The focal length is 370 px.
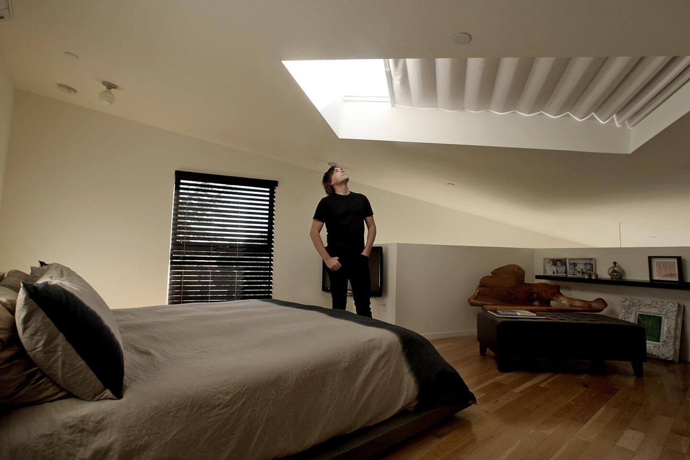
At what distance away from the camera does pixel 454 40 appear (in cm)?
187

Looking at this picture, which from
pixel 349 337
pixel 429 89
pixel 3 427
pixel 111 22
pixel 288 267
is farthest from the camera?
pixel 288 267

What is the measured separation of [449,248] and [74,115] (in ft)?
14.1

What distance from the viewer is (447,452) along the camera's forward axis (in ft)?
4.95

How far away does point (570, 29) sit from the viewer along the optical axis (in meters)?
1.64

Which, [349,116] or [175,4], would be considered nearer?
[175,4]

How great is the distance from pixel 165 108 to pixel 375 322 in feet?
10.4

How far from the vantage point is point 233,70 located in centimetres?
270

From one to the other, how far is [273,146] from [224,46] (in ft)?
6.56

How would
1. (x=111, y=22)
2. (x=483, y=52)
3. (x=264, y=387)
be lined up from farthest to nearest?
(x=111, y=22) > (x=483, y=52) > (x=264, y=387)

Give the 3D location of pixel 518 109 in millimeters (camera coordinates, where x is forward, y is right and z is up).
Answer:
(2799, 1326, 919)

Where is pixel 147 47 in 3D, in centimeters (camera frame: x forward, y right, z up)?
(254, -137, 127)

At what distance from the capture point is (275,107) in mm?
3264

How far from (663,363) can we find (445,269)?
1896 millimetres

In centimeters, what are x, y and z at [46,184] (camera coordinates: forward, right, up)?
(376, -307, 47)

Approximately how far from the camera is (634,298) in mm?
3391

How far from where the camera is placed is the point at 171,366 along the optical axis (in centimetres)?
117

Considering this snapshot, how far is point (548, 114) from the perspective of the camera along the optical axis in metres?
2.77

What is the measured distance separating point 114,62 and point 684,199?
5.00 m

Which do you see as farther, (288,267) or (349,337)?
(288,267)

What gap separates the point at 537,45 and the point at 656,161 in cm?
155

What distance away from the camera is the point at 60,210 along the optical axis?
12.5 feet

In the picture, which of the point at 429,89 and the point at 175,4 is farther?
the point at 429,89
